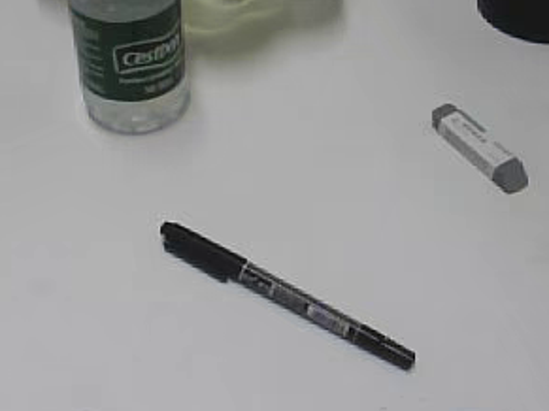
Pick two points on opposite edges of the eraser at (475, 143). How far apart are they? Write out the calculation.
True span ≈ 6.6 cm
Edges: (436, 108), (523, 186)
Apparent span = √((523 - 436)² + (186 - 108)²) = 117 px
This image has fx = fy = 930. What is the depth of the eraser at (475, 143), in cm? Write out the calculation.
Depth = focal length × true span / apparent span = 930 × 6.6 / 117 = 52.5 cm
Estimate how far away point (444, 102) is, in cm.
54.0
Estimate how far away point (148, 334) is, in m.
0.43
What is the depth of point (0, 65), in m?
0.55
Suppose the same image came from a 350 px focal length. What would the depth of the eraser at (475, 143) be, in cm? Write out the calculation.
Depth = focal length × true span / apparent span = 350 × 6.6 / 117 = 19.7 cm
